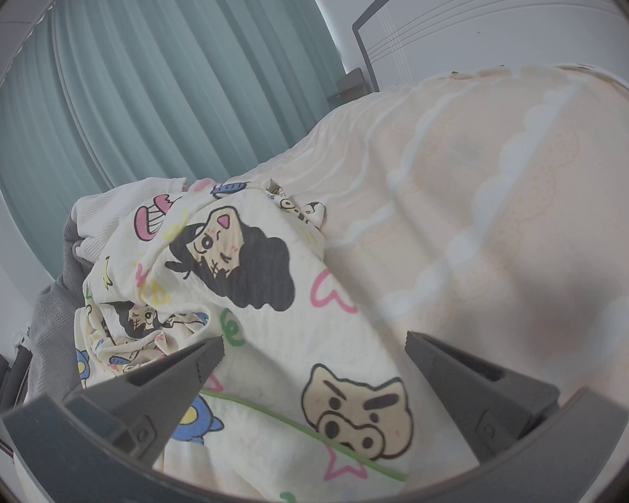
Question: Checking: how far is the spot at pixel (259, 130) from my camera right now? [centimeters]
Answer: 101.1 centimeters

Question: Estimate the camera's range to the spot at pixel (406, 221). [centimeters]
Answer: 13.5 centimeters

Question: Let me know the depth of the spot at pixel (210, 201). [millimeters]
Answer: 96 millimeters

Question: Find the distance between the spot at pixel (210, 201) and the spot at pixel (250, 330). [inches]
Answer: 2.8 inches

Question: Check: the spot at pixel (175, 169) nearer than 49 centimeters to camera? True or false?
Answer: false

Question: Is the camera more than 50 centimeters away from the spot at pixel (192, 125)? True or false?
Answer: true

